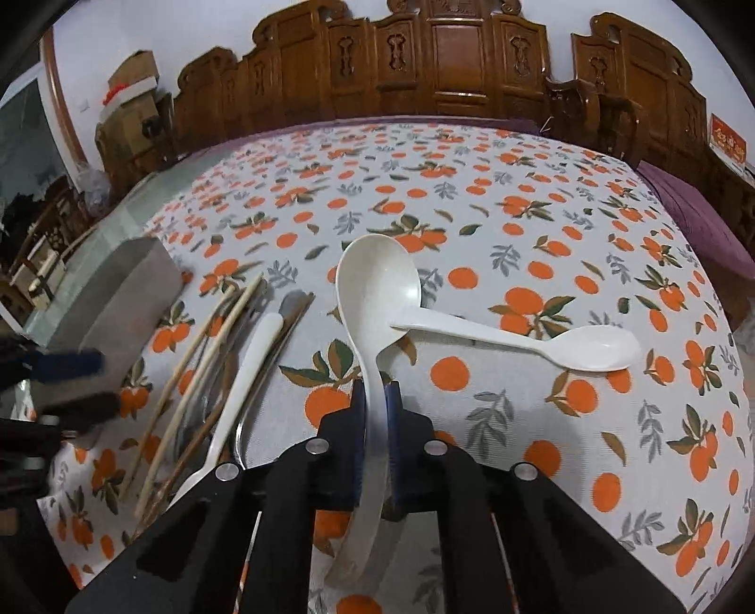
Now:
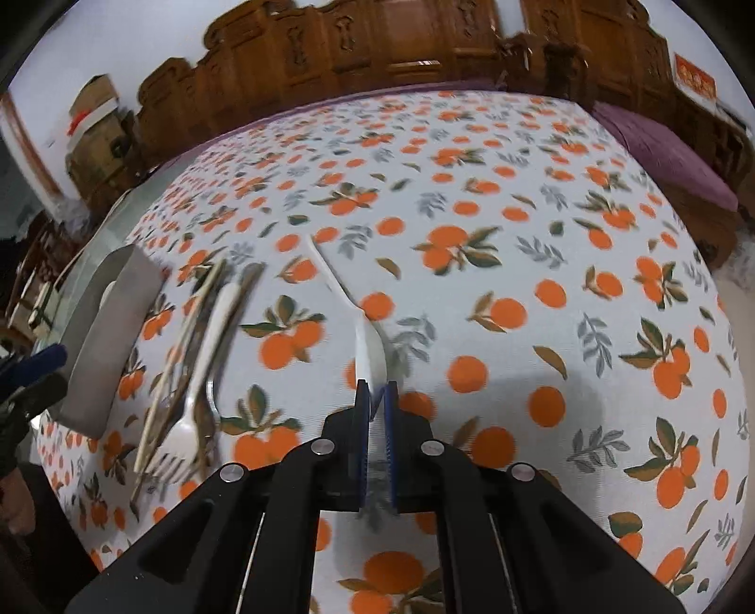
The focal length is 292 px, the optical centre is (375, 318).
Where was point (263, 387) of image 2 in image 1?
hidden
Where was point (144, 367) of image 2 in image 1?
[150, 385]
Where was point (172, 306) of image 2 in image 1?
[191, 319]
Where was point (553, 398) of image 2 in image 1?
[612, 484]
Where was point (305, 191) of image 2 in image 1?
[360, 215]
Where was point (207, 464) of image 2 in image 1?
hidden
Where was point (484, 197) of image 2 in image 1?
[556, 259]
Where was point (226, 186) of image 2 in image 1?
[264, 190]
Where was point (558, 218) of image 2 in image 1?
[625, 294]
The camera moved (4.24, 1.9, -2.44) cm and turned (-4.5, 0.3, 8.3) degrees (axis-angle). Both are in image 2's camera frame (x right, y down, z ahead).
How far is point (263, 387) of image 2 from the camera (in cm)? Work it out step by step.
Match in image 1: hidden, so can't triangulate
Estimated depth ≈ 16.4 cm
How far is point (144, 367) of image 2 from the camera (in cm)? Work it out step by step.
Match in image 1: (150, 385)
Lens distortion: too large to triangulate
Estimated depth ≈ 19.8 cm
